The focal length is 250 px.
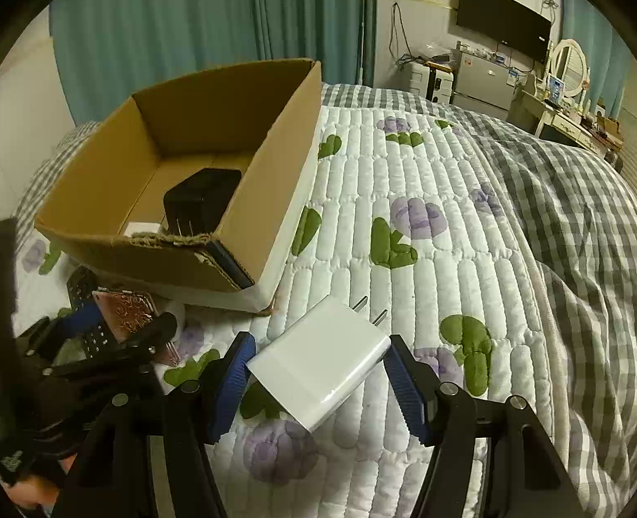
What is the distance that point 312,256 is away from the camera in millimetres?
200

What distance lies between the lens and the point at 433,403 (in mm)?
62

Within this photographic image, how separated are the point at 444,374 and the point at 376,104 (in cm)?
35.7

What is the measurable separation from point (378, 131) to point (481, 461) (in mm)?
322

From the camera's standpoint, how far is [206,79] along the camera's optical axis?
18.5cm

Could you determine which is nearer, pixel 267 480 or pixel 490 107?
pixel 267 480

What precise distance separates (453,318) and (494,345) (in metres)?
0.032

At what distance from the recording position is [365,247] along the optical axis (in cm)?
18.9

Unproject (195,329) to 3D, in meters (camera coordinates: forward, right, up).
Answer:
(0.180, -0.098, -0.055)

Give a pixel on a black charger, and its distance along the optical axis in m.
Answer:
(202,197), 0.162 m

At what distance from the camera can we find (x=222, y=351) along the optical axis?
171mm

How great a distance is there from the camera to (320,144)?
0.268 meters

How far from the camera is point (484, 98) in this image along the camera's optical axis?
3.601 feet

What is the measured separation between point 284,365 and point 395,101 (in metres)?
0.388

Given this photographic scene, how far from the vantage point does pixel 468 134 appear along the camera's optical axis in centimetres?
24.6

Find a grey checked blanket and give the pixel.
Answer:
(580, 224)

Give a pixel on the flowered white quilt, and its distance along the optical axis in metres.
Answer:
(423, 258), 0.166 metres

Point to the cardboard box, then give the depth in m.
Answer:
(275,192), 0.134 m

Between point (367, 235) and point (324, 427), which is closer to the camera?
point (324, 427)

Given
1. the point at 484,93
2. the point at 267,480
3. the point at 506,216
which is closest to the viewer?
the point at 267,480

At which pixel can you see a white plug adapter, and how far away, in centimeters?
(320, 365), 9.5 centimeters

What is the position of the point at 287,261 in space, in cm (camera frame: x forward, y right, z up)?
(20.4, -2.5, -0.2)
